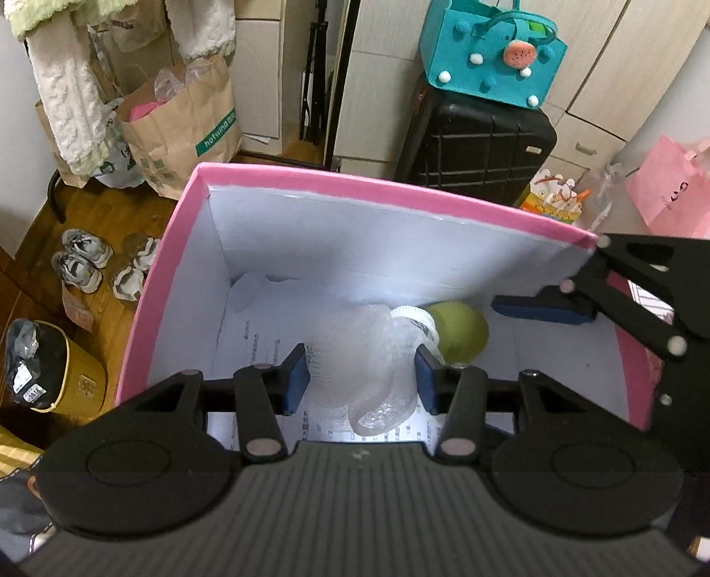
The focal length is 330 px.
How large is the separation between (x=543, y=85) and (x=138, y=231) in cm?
120.4

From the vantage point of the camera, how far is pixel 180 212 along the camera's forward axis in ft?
0.328

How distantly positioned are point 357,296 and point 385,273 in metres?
0.030

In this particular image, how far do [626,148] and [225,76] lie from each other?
4.297ft

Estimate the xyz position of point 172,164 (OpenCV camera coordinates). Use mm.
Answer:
(-441, -261, 670)

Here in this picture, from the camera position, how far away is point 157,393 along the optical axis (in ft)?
0.250

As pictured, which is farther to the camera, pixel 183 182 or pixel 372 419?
pixel 183 182

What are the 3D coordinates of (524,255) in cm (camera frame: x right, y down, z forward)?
(8.2, -0.9, 14.8)

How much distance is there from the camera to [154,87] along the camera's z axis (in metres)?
0.607

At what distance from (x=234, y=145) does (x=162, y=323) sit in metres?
0.883

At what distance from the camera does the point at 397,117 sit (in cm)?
84.9

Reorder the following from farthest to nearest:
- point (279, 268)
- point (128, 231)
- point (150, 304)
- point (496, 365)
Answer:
point (128, 231) > point (496, 365) > point (279, 268) > point (150, 304)

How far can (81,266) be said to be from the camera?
2.418 ft

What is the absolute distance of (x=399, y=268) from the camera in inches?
6.45

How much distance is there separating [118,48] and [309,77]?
664 millimetres

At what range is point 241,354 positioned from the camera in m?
0.172

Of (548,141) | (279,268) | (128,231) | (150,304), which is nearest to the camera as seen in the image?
(150,304)

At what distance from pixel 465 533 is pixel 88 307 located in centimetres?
109.0

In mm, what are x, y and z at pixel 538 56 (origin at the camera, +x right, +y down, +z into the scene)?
(373, -451, 499)

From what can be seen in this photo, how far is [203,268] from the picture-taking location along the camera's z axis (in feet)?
0.423

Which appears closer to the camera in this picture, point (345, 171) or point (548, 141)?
point (548, 141)

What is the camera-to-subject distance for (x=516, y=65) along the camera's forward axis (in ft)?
1.652

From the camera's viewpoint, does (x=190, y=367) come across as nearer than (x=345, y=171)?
Yes
